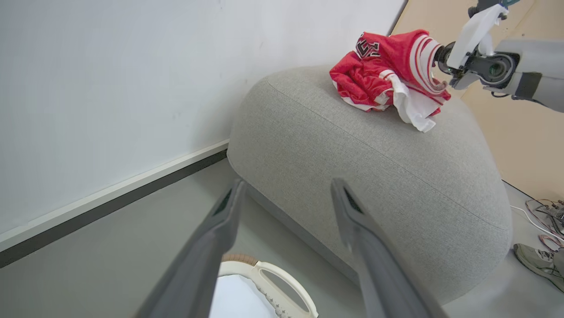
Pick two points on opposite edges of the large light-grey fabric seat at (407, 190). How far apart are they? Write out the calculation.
Actual size ≈ 54.6 cm
Edge pixels: (229, 144), (511, 218)
Size in pixels = √((511 − 229)² + (218 − 144)²) = 292 px
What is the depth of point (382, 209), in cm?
35.1
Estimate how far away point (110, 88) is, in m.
0.330
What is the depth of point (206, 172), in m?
0.642
